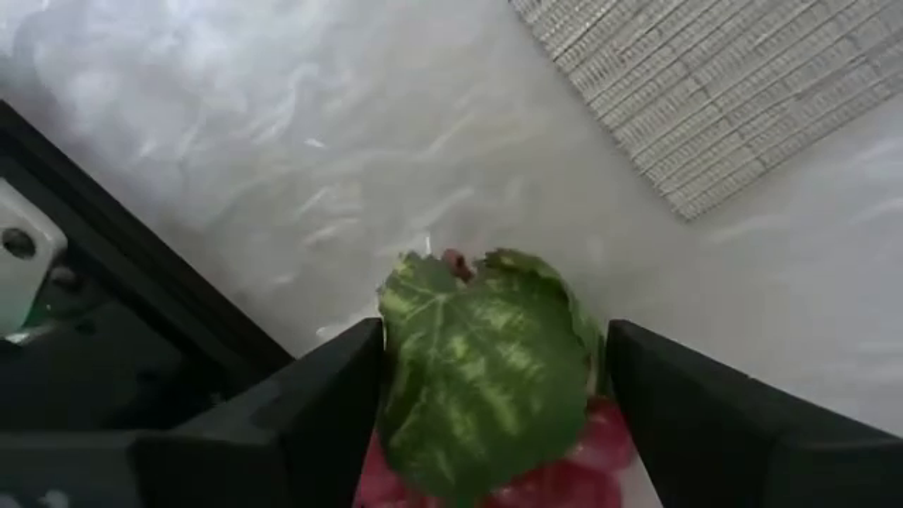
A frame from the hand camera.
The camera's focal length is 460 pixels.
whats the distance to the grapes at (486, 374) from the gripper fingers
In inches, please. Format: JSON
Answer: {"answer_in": 0.6}
